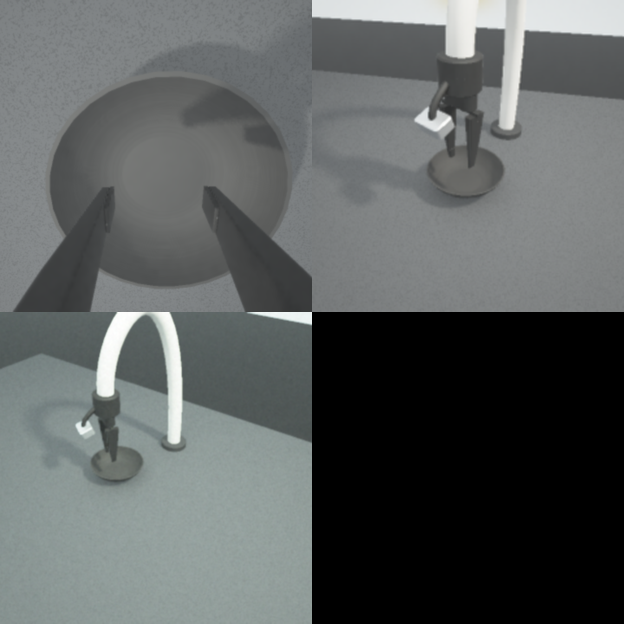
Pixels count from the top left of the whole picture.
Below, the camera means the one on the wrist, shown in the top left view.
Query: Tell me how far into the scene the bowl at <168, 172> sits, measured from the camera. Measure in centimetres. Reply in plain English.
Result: The bowl at <168, 172> is at a depth of 19.5 centimeters.
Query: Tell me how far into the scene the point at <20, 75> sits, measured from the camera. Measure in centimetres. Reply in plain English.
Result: The point at <20, 75> is at a depth of 16.7 centimeters.
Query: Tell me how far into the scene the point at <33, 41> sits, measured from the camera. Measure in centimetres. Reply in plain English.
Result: The point at <33, 41> is at a depth of 16.0 centimeters.
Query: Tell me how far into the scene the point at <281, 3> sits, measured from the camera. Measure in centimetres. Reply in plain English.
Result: The point at <281, 3> is at a depth of 15.9 centimeters.
